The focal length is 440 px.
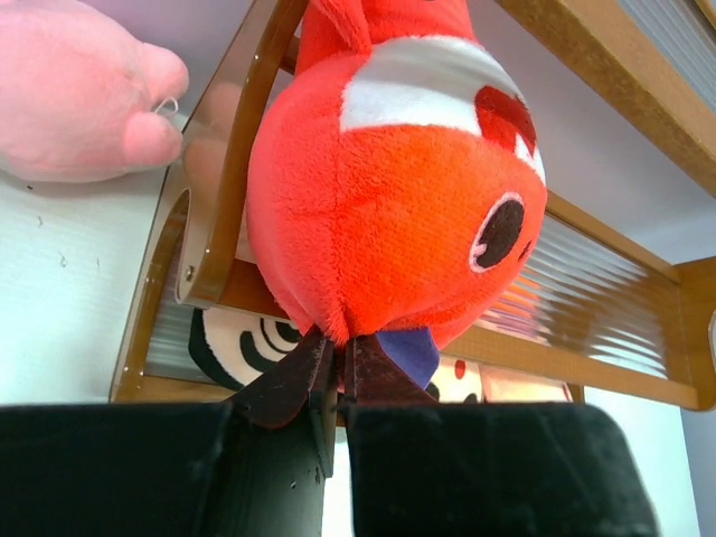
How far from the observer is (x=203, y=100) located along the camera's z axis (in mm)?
267

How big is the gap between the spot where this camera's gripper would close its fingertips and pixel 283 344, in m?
0.09

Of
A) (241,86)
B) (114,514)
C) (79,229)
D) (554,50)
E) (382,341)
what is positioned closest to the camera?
(114,514)

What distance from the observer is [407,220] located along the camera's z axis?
4.40 inches

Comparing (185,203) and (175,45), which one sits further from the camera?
(175,45)

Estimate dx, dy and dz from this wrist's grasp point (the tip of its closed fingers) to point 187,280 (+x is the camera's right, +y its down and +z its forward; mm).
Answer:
(-60, -14, 16)

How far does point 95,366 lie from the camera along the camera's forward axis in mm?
270

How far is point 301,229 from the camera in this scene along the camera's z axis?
11.5 centimetres

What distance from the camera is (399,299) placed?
0.12 m

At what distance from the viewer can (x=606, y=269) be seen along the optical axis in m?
0.39

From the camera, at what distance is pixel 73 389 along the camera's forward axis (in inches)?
10.26

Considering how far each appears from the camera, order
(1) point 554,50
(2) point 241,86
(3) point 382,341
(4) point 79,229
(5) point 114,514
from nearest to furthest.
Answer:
(5) point 114,514
(1) point 554,50
(3) point 382,341
(2) point 241,86
(4) point 79,229

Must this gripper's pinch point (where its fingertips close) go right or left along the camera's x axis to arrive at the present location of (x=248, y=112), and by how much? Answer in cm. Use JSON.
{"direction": "left", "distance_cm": 3.8}

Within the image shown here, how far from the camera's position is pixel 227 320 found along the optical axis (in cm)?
22.6

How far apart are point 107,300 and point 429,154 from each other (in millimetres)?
256

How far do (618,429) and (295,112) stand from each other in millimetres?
107

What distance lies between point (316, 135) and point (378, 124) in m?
0.02

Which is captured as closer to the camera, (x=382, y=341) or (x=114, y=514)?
(x=114, y=514)

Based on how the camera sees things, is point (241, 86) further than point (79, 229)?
No

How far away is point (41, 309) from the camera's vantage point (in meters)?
0.26

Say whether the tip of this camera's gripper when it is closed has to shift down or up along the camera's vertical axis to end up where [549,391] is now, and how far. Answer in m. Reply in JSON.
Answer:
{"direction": "down", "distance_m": 0.075}

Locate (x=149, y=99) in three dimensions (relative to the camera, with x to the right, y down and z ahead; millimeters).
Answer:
(-130, -108, 266)

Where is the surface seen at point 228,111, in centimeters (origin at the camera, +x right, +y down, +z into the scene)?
(-5.5, -6.9, 18.3)

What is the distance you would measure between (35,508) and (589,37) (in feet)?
0.38

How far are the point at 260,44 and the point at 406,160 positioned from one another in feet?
0.33

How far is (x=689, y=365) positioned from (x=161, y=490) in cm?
52.6

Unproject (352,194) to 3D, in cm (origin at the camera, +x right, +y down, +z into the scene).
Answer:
(-0.2, -2.0, 11.0)
